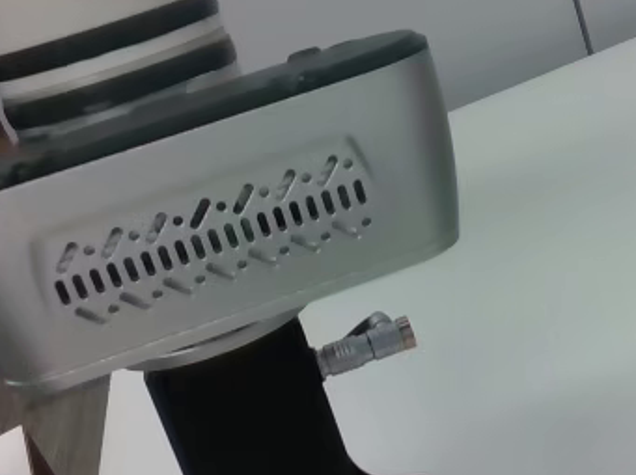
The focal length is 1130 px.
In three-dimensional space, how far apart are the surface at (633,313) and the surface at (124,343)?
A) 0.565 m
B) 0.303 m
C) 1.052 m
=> B
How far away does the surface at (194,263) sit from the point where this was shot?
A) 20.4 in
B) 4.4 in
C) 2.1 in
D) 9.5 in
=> D
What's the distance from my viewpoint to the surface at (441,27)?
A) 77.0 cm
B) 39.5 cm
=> A
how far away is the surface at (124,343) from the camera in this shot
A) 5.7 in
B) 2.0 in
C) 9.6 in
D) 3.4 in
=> C
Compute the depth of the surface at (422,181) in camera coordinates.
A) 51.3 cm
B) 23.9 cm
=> B
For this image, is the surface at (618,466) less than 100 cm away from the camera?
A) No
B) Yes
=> B
